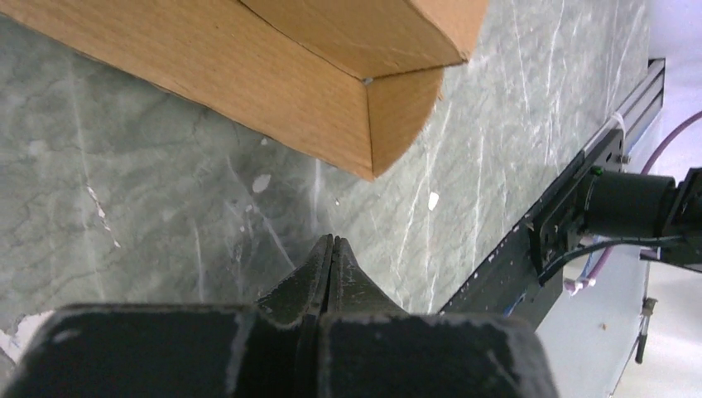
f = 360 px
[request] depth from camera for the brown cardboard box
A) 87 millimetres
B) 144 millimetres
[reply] B
